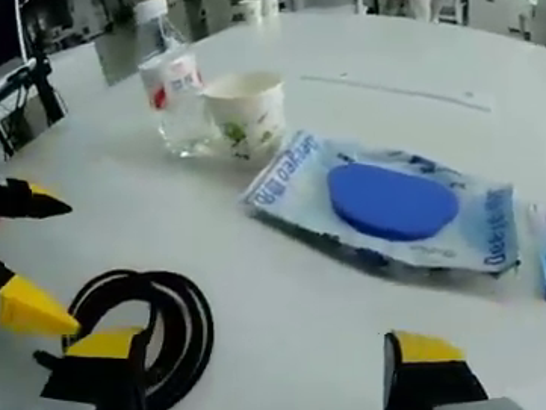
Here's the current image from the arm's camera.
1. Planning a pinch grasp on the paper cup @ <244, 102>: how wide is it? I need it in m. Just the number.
0.061
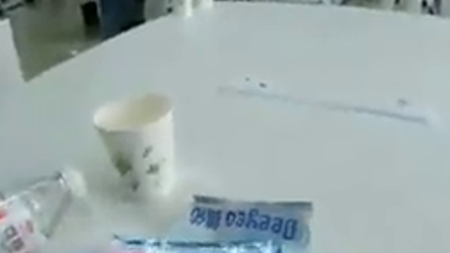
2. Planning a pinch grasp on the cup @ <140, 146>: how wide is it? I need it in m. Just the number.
0.058
